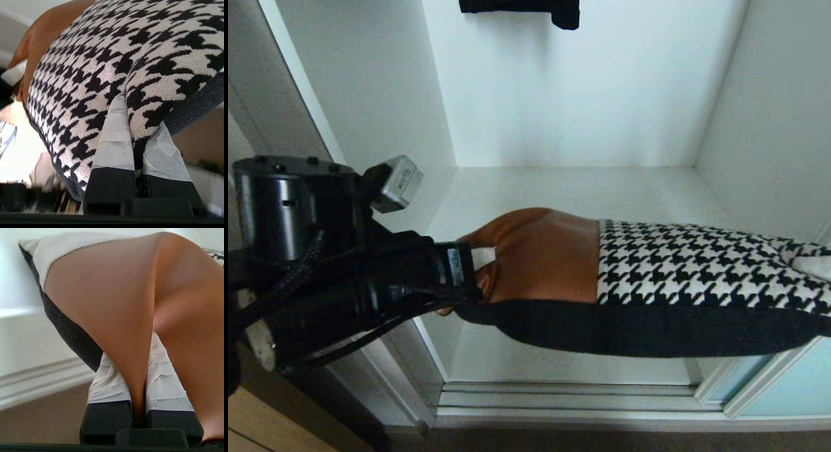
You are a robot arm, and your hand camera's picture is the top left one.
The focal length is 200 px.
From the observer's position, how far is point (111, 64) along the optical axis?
0.163m

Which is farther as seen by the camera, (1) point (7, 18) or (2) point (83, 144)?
(1) point (7, 18)

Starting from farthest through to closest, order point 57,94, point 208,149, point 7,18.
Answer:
point 208,149
point 7,18
point 57,94

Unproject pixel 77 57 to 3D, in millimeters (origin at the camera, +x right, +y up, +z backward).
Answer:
(-34, 55, -201)

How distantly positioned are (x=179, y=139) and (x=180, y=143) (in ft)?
0.064

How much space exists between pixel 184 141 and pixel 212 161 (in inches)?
5.27

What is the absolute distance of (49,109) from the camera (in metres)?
0.200

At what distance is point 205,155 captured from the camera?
78.4 centimetres

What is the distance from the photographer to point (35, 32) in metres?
0.309

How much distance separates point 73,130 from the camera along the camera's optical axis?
6.38 inches

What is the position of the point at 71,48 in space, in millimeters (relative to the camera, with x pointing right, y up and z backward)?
(-45, 70, -222)

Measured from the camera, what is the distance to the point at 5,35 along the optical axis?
0.525m

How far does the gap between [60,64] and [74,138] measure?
0.326ft

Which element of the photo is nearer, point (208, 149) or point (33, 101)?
point (33, 101)

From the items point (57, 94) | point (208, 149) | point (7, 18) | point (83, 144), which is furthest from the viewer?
point (208, 149)

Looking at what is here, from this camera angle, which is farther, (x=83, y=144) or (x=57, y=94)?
(x=57, y=94)

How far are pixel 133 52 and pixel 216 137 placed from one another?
73.4 centimetres

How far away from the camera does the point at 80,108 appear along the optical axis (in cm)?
16.5

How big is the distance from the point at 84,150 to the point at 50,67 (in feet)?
0.424

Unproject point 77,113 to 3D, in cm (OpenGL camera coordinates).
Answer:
(-2.9, -0.2, -16.5)

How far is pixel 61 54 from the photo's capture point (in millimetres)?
231

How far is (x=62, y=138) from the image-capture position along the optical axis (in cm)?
17.0

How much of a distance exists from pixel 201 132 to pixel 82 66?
74.1 cm
